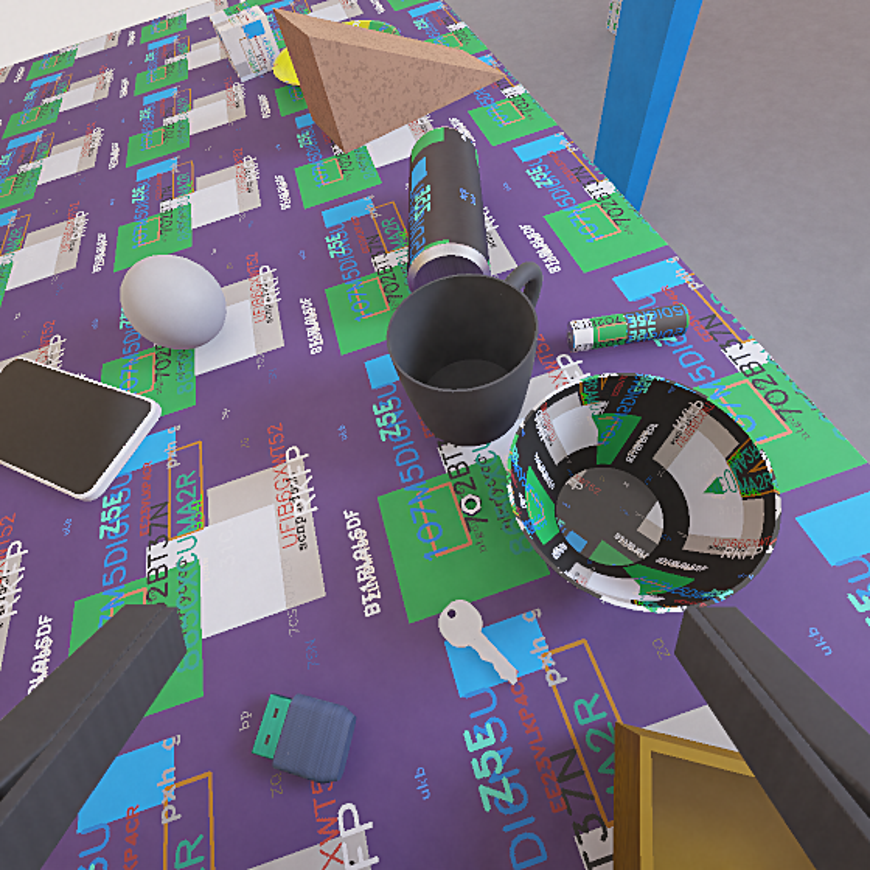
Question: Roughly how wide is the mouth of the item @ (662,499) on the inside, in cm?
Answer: ~9.7 cm

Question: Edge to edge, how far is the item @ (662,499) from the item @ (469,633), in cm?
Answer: ~4.5 cm

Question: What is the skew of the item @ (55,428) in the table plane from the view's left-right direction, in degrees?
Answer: ~22°

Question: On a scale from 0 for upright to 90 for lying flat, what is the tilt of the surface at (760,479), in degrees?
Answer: ~12°

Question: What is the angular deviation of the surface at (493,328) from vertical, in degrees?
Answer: ~5°

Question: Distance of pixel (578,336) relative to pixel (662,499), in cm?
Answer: ~10.1 cm

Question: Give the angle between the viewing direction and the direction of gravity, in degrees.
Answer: ~29°

